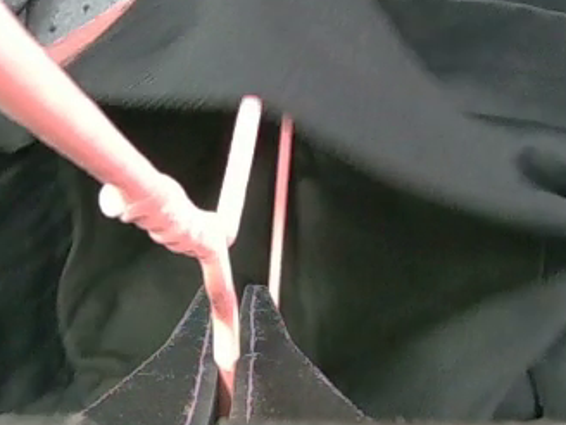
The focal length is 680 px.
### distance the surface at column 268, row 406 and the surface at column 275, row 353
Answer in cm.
2 cm

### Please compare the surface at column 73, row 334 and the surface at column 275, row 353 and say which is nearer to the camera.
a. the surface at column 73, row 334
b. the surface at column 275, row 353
b.

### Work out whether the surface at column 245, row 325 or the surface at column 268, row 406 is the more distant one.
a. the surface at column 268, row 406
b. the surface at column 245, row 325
b.

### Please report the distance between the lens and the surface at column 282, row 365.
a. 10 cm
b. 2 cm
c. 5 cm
a.

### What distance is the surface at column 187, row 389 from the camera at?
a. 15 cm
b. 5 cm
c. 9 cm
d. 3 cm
c.

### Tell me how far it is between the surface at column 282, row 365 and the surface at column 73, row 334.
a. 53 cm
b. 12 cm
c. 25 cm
c.

